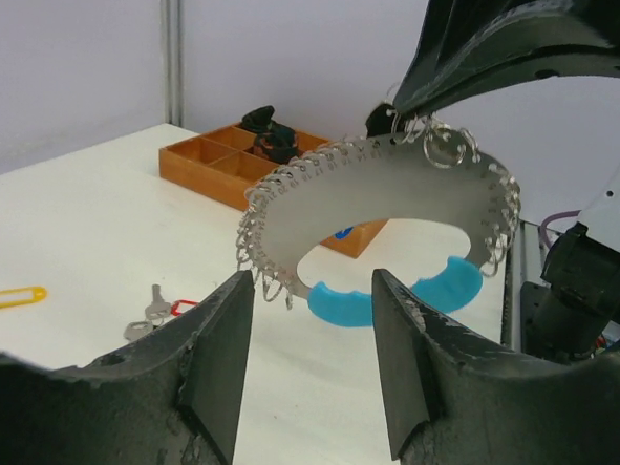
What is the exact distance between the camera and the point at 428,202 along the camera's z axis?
232 millimetres

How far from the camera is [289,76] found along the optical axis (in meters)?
0.775

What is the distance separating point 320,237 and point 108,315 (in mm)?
257

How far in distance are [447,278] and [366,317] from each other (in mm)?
60

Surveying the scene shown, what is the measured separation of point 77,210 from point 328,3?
518 millimetres

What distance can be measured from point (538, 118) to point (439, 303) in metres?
0.531

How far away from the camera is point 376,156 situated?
9.05 inches

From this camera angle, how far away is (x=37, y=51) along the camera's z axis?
608 millimetres

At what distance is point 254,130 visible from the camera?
2.466 feet

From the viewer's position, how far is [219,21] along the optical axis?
78.3 centimetres

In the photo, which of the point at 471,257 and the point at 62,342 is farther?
the point at 62,342

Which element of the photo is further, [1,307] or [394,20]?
[394,20]

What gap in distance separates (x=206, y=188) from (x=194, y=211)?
0.050 m

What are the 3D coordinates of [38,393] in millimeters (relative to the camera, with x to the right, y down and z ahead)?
(-25, 15, 38)

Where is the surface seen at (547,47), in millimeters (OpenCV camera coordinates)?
(82, -64, 138)

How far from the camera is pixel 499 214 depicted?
0.731 ft

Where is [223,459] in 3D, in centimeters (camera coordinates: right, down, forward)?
(-2.0, 5.2, 9.5)

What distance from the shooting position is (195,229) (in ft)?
1.800

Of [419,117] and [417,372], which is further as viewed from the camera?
[419,117]

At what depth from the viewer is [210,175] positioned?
1.983 ft

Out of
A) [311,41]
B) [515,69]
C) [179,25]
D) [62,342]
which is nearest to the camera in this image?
[515,69]

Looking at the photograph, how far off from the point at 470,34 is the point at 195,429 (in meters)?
0.177

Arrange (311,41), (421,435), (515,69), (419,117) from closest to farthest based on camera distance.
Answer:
(421,435) → (515,69) → (419,117) → (311,41)
